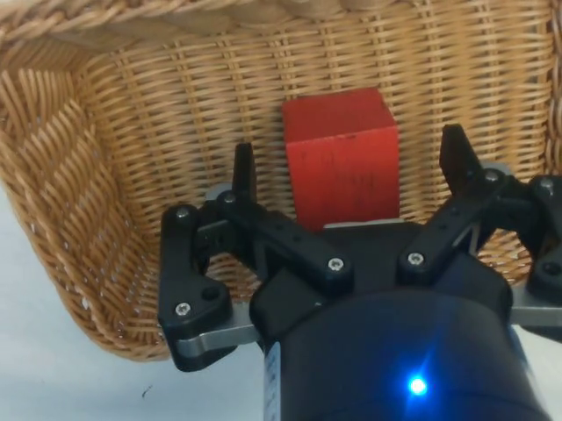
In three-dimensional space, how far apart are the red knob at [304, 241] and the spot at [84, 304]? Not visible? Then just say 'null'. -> null
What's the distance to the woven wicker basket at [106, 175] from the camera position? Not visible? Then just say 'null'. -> 11.4 inches
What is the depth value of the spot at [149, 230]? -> 12.5 inches
